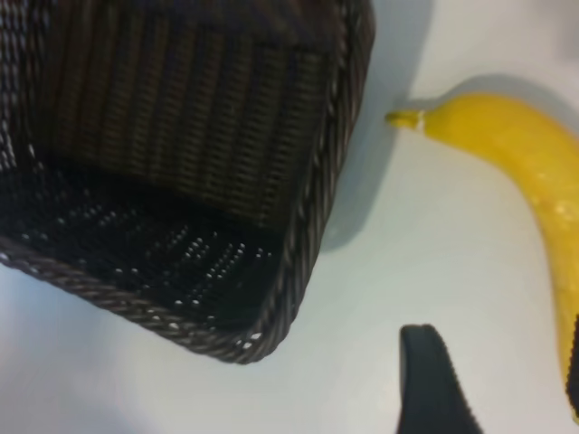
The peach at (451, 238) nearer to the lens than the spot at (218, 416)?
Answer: not found
